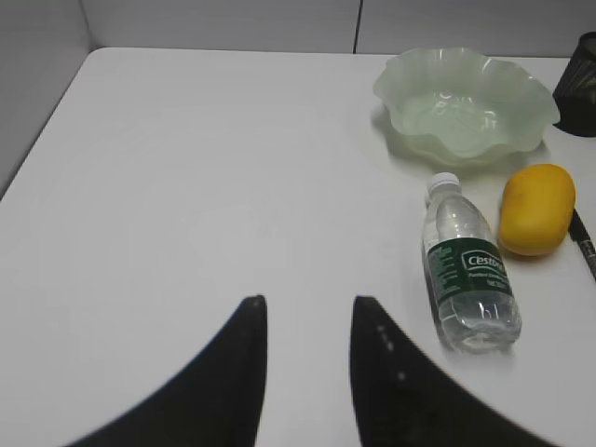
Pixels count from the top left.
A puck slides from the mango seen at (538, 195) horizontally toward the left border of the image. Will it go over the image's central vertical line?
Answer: yes
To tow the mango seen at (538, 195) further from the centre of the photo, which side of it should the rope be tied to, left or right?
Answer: right
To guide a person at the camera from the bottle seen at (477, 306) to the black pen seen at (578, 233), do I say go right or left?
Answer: right
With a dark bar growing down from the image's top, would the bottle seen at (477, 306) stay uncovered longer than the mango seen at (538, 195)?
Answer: yes
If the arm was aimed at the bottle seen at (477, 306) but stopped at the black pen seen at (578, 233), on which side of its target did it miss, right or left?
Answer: right
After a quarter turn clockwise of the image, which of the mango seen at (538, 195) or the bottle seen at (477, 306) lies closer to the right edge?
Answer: the mango
